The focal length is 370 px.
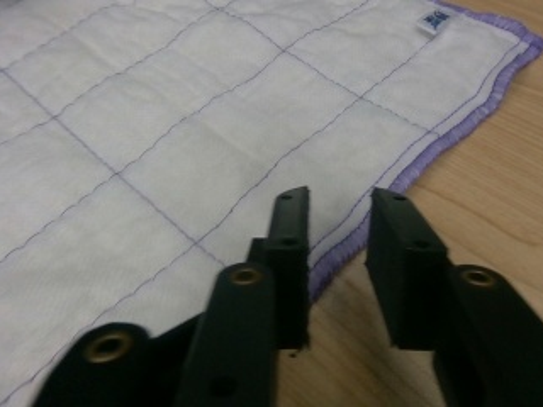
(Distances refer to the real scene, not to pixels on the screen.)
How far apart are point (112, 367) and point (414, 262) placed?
5.4 centimetres

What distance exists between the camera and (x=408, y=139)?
6.01 inches

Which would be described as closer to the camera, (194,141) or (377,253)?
(377,253)

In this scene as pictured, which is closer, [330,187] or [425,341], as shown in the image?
[425,341]

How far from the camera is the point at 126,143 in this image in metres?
0.160

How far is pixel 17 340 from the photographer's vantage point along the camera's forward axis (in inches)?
4.67

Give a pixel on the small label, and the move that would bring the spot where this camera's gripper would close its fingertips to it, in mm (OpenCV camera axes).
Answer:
[433, 21], offset (69, -106, 81)

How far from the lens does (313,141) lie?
15.5cm

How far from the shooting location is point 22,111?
17.3cm

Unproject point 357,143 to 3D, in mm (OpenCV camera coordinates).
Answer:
(36, -25, 154)

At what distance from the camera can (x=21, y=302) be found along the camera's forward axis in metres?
0.125

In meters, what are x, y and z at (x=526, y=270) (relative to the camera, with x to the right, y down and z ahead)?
(0.089, 0.024, 0.121)

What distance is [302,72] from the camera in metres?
0.178

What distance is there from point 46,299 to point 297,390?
0.085 m

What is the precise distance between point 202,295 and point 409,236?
7.4 centimetres

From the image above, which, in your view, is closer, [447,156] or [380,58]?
[447,156]

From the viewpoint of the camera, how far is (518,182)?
5.51 inches

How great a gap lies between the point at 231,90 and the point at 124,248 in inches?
3.35
